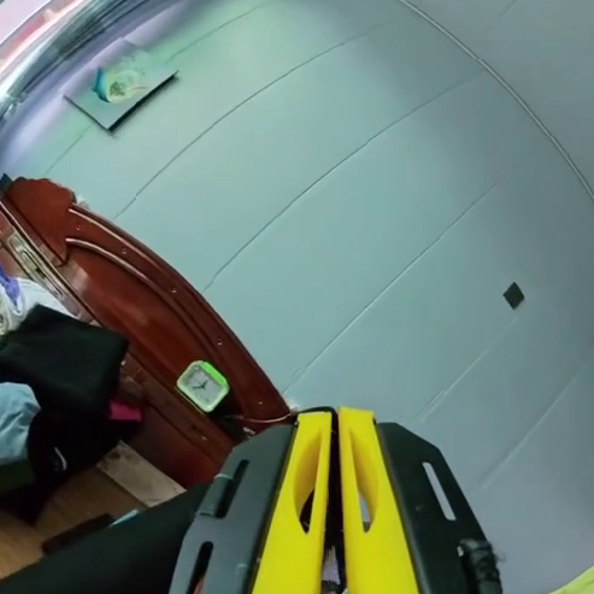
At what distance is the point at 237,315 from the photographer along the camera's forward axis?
48.28 inches

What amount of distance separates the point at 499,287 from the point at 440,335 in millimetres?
336

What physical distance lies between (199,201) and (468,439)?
1.40 m

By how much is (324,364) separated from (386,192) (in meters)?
0.69

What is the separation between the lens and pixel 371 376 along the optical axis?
3.821 ft

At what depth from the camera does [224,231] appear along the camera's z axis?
1286 millimetres

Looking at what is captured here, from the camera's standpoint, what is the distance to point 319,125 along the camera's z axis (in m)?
1.34

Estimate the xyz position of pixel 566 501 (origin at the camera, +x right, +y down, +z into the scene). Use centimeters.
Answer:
(131.5, 87.7, 107.6)

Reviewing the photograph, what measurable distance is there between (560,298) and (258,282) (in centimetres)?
127.0

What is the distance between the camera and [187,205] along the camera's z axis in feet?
4.33

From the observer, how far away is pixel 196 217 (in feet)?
4.29

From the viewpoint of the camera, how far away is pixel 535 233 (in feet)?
4.17

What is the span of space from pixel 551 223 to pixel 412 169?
67.3 cm

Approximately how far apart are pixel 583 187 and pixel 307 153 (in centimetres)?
133.6

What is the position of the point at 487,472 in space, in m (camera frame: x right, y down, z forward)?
(0.788, 0.674, 1.107)

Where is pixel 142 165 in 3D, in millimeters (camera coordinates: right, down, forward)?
(-644, -592, 1379)

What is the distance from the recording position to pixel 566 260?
1258 millimetres

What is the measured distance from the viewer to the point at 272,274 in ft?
4.08
